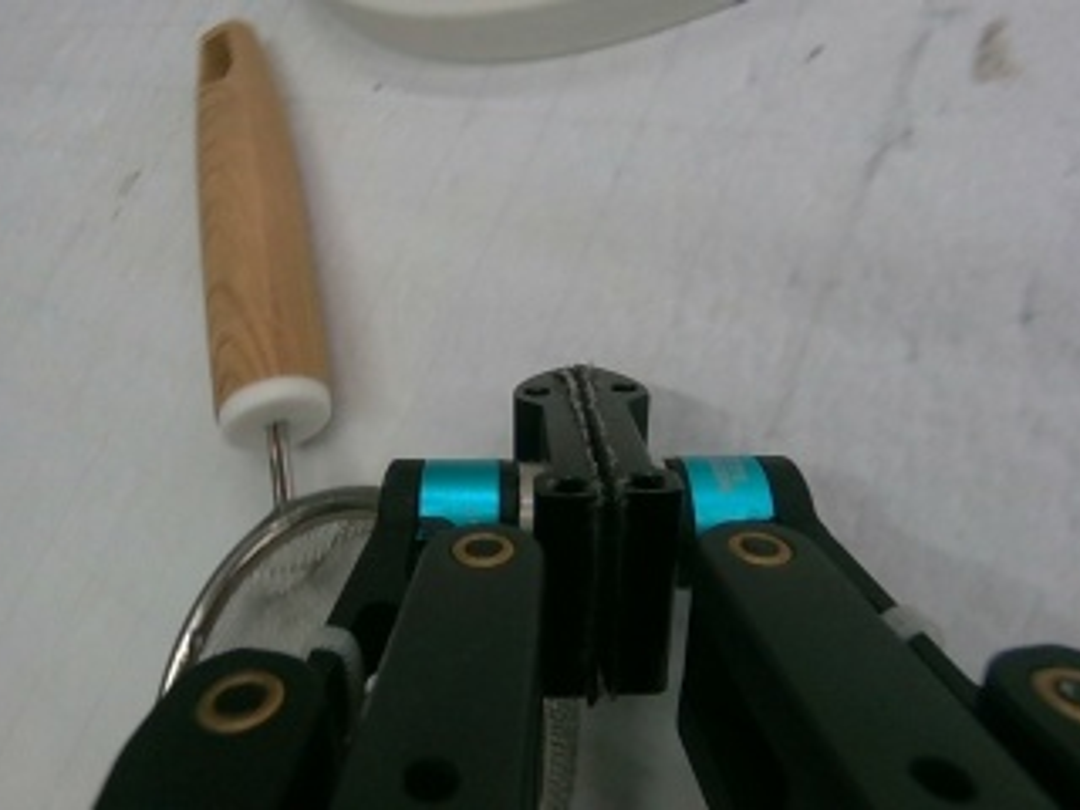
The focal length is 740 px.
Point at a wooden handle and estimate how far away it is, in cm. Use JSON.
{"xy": [264, 302], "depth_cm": 13.9}
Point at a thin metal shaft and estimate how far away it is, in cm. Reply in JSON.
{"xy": [278, 447], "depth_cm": 13.1}
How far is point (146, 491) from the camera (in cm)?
15.4
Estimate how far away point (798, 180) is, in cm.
11.1
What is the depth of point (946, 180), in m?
0.100
